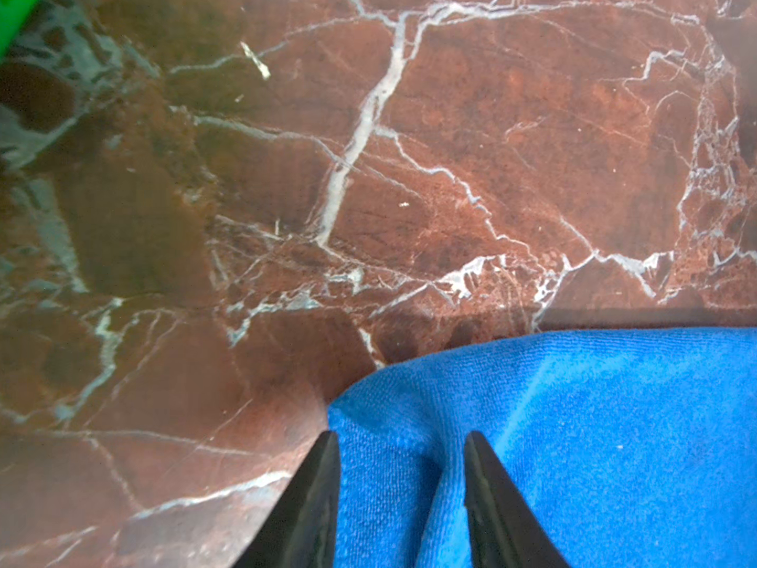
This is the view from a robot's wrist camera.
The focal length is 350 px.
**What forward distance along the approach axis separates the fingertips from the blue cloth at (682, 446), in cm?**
About 4.4cm along the axis.

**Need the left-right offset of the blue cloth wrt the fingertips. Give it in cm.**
Estimate: 13.0cm to the right.

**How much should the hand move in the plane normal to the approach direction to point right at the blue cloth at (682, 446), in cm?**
Go 13.0cm to the right and 5.9cm down.

